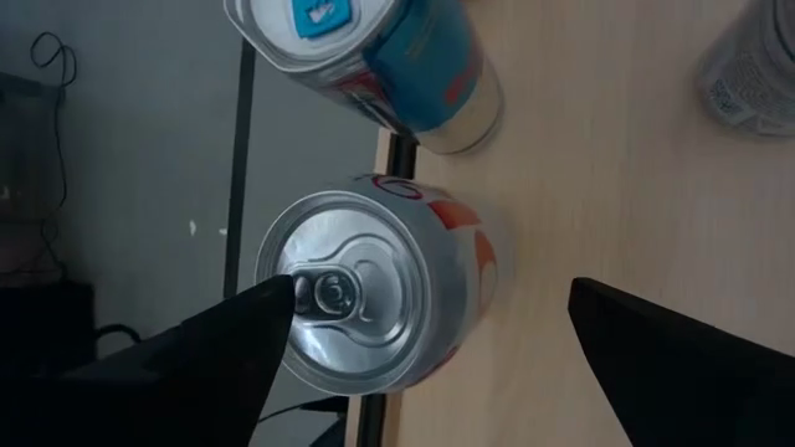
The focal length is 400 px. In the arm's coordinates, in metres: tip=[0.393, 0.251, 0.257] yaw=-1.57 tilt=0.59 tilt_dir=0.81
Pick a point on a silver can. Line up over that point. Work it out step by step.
Silver can: at (747, 75)
Spot straight below the gripper: (437, 297)
Error right in the picture ≈ 0.083 m
Error up in the picture ≈ 0.067 m
Picture right, in the arm's axes = (cos(yaw), sin(yaw)) = (cos(-1.57), sin(-1.57)) = (0.001, -1.000)
Picture up, in the arm's axes = (-sin(yaw), cos(yaw)) = (1.000, 0.001)
Move = error right × picture right + error up × picture up = 0.083 × (0.001, -1.000) + 0.067 × (1.000, 0.001) = (0.067, -0.083) m
New position = tip + move = (0.393, 0.251) + (0.067, -0.083) = (0.460, 0.168) m
Length of the move = √(0.067² + (-0.083)²) = 0.107 m
Lined up to begin with (within 0.02 m)? 0.107 ≥ 0.02, so no
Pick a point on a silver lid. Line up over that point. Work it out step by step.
Silver lid: at (338, 242)
Spot straight below the gripper: (437, 297)
Error right in the picture ≈ -0.017 m
Error up in the picture ≈ 0.015 m
Picture right, in the arm's axes = (cos(yaw), sin(yaw)) = (cos(-1.57), sin(-1.57)) = (0.001, -1.000)
Picture up, in the arm's axes = (-sin(yaw), cos(yaw)) = (1.000, 0.001)
Move = error right × picture right + error up × picture up = -0.017 × (0.001, -1.000) + 0.015 × (1.000, 0.001) = (0.015, 0.017) m
New position = tip + move = (0.393, 0.251) + (0.015, 0.017) = (0.408, 0.268) m
Length of the move = √(0.015² + 0.017²) = 0.023 m
Lined up to begin with (within 0.02 m)? 0.023 ≥ 0.02, so no
